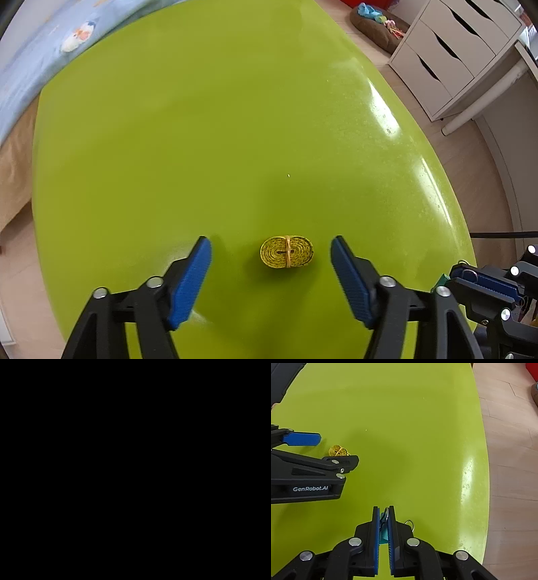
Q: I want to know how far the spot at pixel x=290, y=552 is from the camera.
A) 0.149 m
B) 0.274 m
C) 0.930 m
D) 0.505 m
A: A) 0.149 m
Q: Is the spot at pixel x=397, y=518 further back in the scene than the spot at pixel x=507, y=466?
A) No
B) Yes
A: A) No
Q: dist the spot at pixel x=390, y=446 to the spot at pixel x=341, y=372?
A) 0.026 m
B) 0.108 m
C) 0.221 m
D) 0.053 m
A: C) 0.221 m
